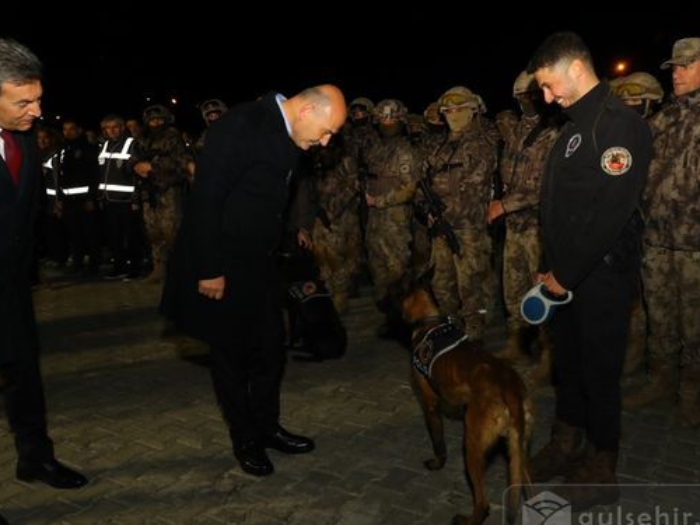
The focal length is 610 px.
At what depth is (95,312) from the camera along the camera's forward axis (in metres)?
8.16

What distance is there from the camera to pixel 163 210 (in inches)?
366

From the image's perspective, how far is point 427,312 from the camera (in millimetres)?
3983

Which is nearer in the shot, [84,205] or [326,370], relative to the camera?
[326,370]

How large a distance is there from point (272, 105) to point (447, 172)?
2936 mm

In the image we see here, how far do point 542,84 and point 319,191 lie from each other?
462 centimetres

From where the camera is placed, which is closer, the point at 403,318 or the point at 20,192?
the point at 20,192

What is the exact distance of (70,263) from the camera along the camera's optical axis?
37.9 feet

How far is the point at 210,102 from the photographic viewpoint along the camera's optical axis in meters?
8.65

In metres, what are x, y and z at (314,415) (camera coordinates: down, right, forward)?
(1.22, -0.28, 4.87)

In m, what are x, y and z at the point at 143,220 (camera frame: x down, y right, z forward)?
(-0.70, -3.46, 10.20)

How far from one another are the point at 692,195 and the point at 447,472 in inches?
105

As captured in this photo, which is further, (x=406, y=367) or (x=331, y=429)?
(x=406, y=367)

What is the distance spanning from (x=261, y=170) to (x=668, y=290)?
333cm

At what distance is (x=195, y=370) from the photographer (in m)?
5.93

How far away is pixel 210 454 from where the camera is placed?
4.24m

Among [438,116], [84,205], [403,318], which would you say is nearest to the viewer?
[403,318]

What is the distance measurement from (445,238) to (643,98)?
215 centimetres

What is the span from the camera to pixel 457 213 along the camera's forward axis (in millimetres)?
6065

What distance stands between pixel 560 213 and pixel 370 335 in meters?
3.88

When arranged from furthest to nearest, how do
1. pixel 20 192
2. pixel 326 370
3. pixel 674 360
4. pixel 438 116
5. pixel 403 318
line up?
pixel 438 116 → pixel 326 370 → pixel 674 360 → pixel 403 318 → pixel 20 192

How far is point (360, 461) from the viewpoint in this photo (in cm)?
411

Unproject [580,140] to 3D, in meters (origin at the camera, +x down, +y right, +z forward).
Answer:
(-0.63, 1.19, 3.17)
